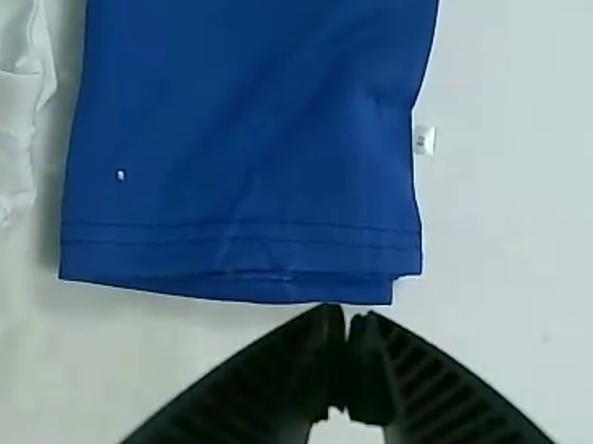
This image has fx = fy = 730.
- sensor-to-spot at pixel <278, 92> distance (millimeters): 297
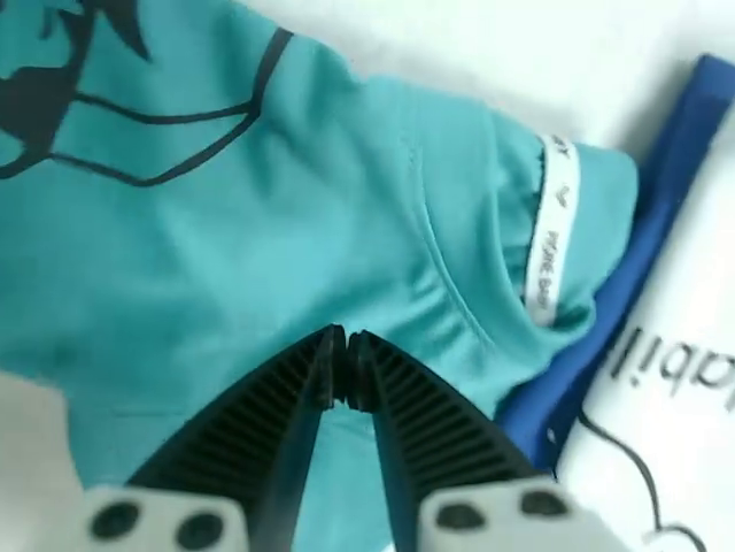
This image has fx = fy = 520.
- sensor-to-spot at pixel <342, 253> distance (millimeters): 157
